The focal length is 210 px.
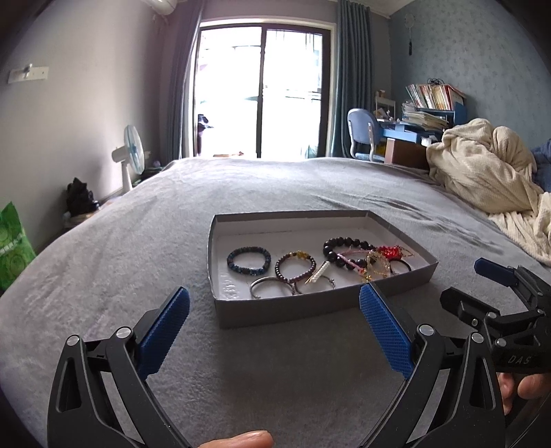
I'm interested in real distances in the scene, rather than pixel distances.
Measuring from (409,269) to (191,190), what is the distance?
54.6cm

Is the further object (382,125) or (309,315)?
(382,125)

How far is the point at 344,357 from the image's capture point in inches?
5.99

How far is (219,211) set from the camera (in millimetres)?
430

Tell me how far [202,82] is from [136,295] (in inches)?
121.25

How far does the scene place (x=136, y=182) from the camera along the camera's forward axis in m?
1.671

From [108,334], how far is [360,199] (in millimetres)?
614

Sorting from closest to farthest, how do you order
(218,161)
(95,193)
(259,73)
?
(218,161) < (95,193) < (259,73)

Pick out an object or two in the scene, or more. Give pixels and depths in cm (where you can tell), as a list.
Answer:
- grey tray [310, 310]: 19.0 cm
- black bead bracelet [348, 249]
- blue bead bracelet [248, 260]
- bed [137, 248]: 27.7 cm
- purple bead bracelet [295, 267]

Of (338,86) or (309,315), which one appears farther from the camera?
(338,86)

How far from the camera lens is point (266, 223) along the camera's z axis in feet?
1.150

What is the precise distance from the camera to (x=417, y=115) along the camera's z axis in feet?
3.436

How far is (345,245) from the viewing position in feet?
1.098

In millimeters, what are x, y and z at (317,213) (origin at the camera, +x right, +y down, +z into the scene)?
(74, -26, 371)

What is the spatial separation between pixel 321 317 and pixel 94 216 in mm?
504

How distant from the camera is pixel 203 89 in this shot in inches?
92.71

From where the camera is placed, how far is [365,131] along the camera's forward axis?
1.317 m

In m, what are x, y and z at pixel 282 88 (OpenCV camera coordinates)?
(0.087, -1.771, 2.283)
